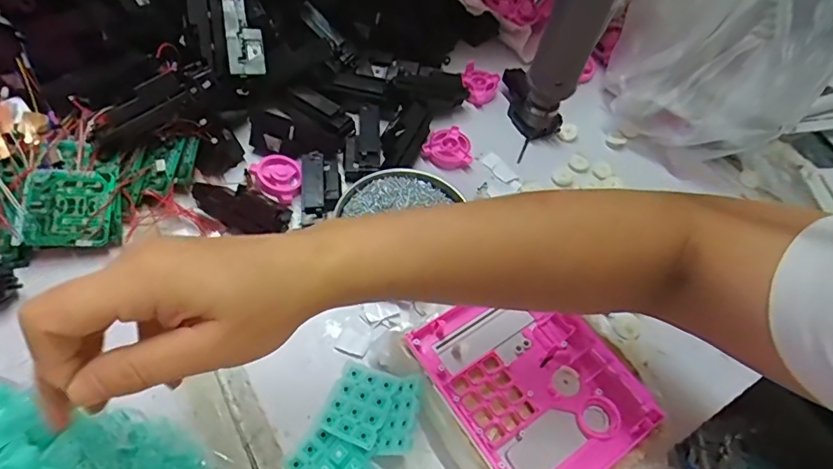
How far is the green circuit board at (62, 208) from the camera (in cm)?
45.8
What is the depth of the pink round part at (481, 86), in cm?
63.1
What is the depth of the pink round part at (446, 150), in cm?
57.1
